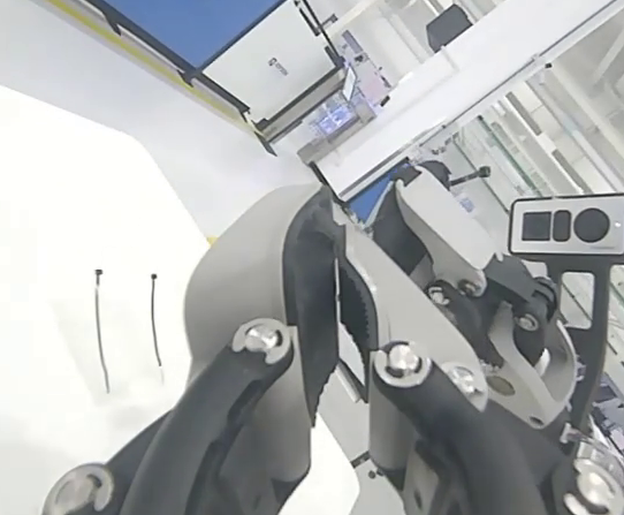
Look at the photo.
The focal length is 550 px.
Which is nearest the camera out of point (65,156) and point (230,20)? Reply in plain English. In the comparison between point (65,156) and point (230,20), the closer to the camera is point (65,156).
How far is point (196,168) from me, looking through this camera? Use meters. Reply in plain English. From the lens, point (196,168) is about 2.40 meters away.
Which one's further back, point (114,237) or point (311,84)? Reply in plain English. Seen from the camera, of point (114,237) and point (311,84) the further one is point (311,84).
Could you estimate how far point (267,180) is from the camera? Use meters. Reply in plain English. The camera sees point (267,180) at a depth of 3.39 meters.
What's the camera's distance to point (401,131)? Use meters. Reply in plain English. The camera depth at point (401,131) is 3.44 meters.
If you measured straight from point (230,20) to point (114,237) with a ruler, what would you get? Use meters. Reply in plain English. Between point (230,20) and point (114,237), the distance is 2.66 meters.
